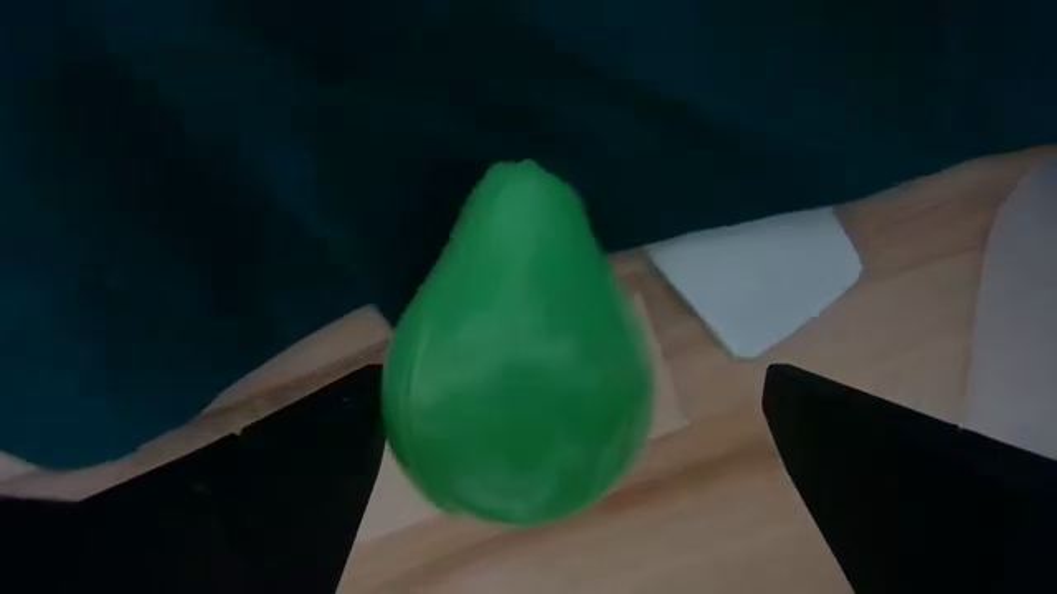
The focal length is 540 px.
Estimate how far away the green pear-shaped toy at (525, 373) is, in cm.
9.3
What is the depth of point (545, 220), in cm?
8.8
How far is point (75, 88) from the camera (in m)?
0.078
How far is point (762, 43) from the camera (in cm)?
9.8
